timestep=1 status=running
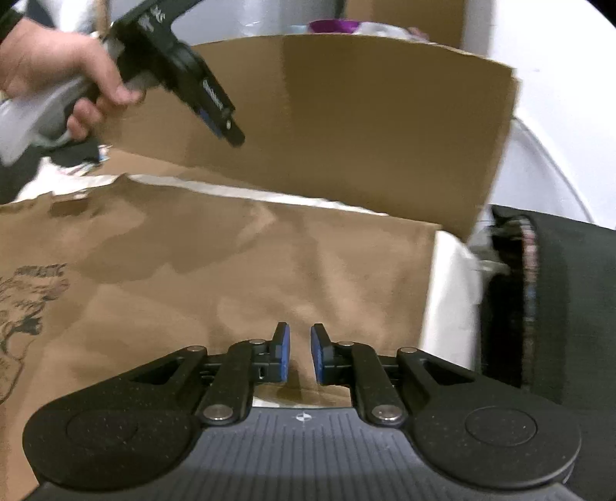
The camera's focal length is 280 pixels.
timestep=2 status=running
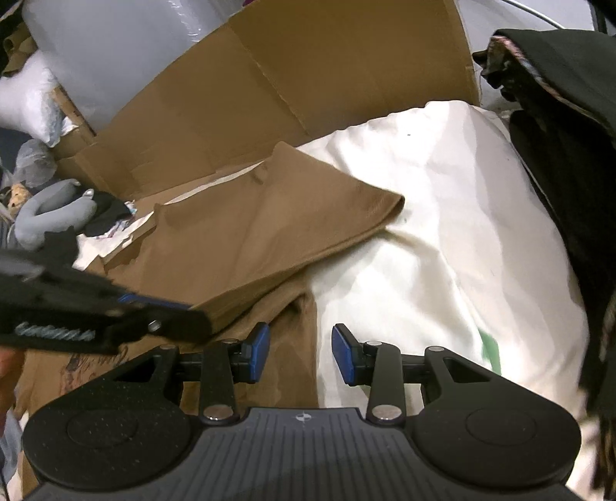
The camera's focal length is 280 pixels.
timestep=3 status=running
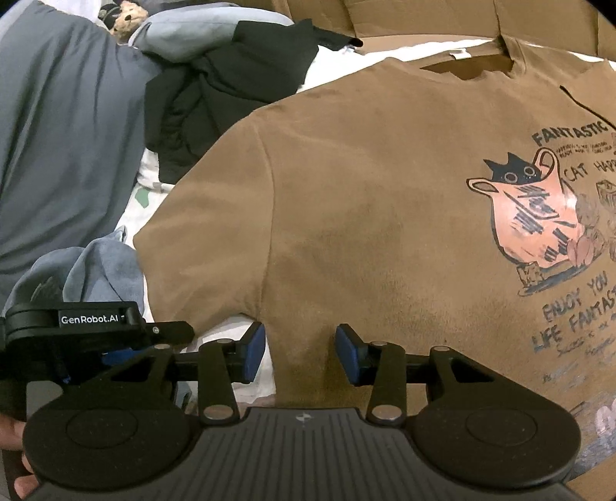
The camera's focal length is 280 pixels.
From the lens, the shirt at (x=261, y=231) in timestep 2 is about 9 inches away.
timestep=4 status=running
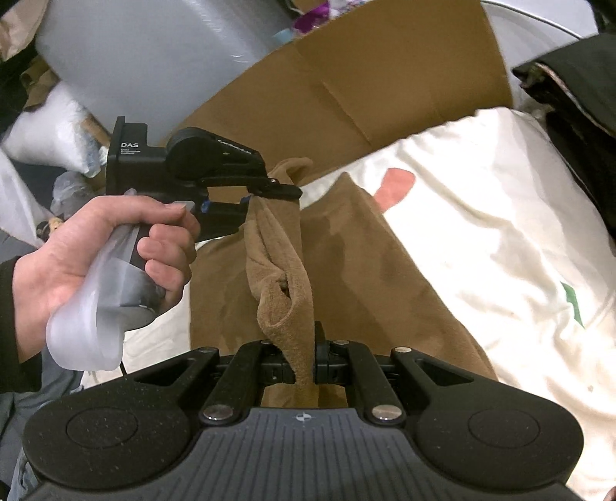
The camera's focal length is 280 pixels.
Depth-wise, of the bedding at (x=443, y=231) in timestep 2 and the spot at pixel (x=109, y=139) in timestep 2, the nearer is the bedding at (x=443, y=231) in timestep 2.
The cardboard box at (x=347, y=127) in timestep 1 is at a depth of 11 inches.
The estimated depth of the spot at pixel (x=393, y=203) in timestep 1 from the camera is 13 inches.
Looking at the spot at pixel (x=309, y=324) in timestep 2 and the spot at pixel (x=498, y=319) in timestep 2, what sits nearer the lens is the spot at pixel (x=498, y=319) in timestep 2.
